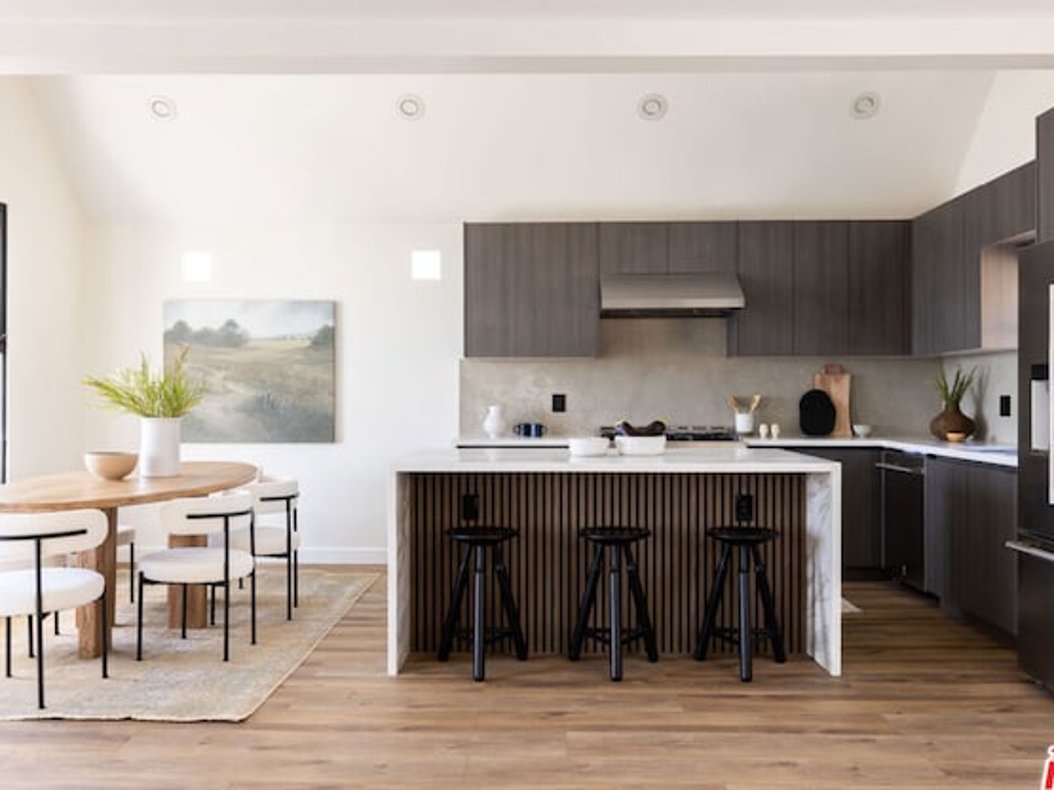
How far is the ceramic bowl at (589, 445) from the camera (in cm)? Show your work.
Opposite edges: (568, 448), (610, 446)
Real size ≈ 19.4 cm
Size in the image = √((610 - 568)² + (448 - 446)²) = 42 px
Focal length ≈ 920 px
Distance from the camera = focal length · real size / size in the image = 920 · 19.4 / 42 = 425.0 cm
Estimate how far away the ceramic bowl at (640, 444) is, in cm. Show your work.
Opposite edges: (616, 445), (666, 445)
Real size ≈ 22.9 cm
Size in the image = 666 - 616 = 50 px
Distance from the camera = focal length · real size / size in the image = 920 · 22.9 / 50 = 421.4 cm
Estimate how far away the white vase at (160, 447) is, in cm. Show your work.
Opposite edges: (159, 417), (159, 477)
Real size ≈ 29.7 cm
Size in the image = 477 - 417 = 60 px
Distance from the camera = focal length · real size / size in the image = 920 · 29.7 / 60 = 455.4 cm
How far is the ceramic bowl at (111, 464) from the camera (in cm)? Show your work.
Opposite edges: (83, 461), (138, 461)
Real size ≈ 26.2 cm
Size in the image = 138 - 83 = 55 px
Distance from the camera = focal length · real size / size in the image = 920 · 26.2 / 55 = 438.3 cm
